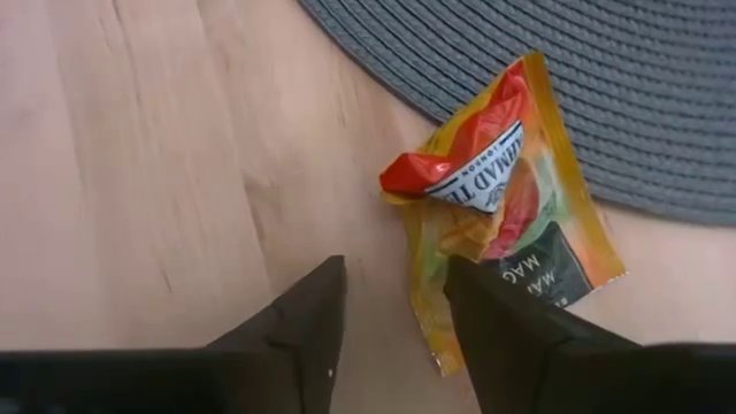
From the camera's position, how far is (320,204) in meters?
0.108

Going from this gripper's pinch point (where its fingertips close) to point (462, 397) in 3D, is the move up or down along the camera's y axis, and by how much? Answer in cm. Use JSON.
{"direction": "down", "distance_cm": 3.3}

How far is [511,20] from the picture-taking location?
0.121 m

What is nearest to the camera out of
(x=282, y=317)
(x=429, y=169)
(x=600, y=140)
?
(x=282, y=317)

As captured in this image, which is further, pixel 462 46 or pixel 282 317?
pixel 462 46

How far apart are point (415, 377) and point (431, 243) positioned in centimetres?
3.7

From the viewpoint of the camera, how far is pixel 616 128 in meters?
0.116

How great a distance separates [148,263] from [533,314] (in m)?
0.097

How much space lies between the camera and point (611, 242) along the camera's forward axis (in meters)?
0.112

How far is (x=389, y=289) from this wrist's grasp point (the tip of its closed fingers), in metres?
0.007

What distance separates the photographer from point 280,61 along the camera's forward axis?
0.376ft

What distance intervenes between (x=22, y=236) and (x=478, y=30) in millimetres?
147

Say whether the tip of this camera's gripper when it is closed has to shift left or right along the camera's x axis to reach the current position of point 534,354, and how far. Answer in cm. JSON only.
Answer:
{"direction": "right", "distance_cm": 1.9}

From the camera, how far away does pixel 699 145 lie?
11.7 centimetres

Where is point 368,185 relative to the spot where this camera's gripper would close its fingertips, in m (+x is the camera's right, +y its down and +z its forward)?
(-0.009, -0.025, 0.001)

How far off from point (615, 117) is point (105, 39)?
16.0cm

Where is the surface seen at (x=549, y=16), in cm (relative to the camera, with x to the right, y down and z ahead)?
(6.1, -6.4, 12.2)

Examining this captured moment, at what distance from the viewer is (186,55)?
4.45 inches

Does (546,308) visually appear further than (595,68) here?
No

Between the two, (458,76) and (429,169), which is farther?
(458,76)

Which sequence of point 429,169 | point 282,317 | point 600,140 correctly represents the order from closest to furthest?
point 282,317, point 429,169, point 600,140

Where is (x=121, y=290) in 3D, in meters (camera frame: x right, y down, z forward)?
(-0.066, 0.022, 0.101)

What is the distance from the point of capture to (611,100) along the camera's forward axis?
0.118m

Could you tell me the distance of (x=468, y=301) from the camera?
0.091 meters

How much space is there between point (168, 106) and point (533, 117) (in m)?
0.105

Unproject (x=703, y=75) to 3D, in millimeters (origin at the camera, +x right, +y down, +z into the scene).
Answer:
(112, -44, 122)

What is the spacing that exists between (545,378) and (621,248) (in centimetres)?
7.2
